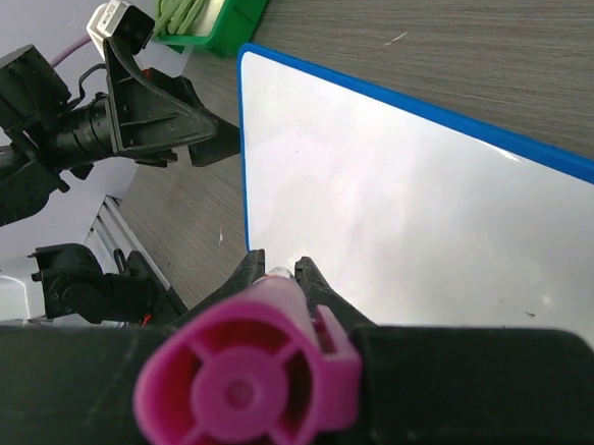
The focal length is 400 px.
<question>The point at (239, 168) is how far from the point at (358, 70) (centimetres)?</question>
<answer>18.6 cm</answer>
<question>Work out how far the point at (163, 54) is from the point at (345, 37). Measure in centimetres.</question>
<answer>41.6 cm</answer>
<question>Along the viewing direction, how far away is the point at (163, 54) (centimetres)?</question>
<answer>70.6 cm</answer>
<question>which is deeper the point at (345, 37) or the point at (239, 168)</question>
<answer>The point at (239, 168)</answer>
<question>ok so the point at (304, 177) and the point at (101, 190), which one is further away from the camera in this shot</question>
<answer>The point at (101, 190)</answer>
